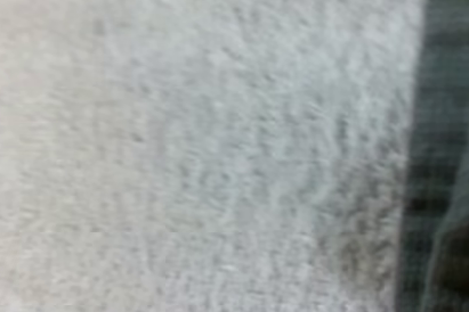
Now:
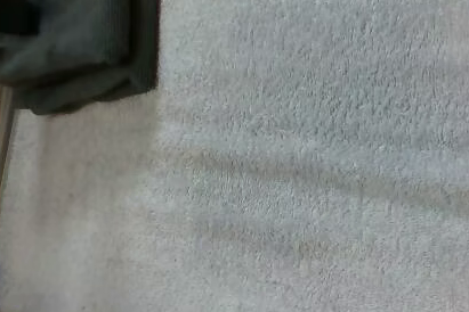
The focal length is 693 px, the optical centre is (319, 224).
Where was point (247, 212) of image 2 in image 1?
out of view
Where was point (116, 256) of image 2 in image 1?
out of view
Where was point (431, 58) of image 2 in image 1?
out of view
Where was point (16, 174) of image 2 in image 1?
out of view
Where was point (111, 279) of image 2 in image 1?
out of view
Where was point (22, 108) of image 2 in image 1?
out of view
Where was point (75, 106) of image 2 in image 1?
out of view
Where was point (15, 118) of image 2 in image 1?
out of view
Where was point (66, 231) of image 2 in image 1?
out of view
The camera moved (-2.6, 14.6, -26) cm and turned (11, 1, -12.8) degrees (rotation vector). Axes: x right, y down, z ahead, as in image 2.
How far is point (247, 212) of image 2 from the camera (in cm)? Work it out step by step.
Same point in image 1: out of view, so can't triangulate
Depth by eye: about 45.5 cm
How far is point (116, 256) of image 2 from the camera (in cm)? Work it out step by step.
Same point in image 1: out of view, so can't triangulate
Depth by eye: about 53.6 cm
